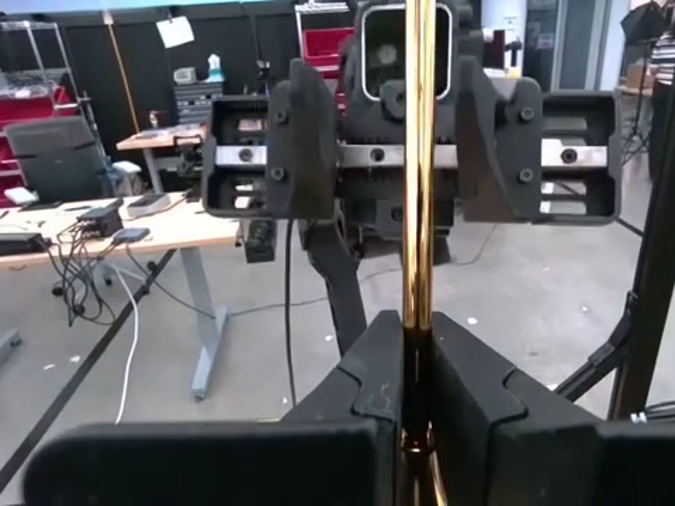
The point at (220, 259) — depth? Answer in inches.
That's 145.5 inches.

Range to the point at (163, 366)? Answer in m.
That's 2.492 meters.

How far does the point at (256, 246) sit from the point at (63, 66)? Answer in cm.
388.6 centimeters

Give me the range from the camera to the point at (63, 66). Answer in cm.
470.3 centimeters.

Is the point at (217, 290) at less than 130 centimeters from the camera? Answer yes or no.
No

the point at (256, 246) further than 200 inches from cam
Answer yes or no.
No

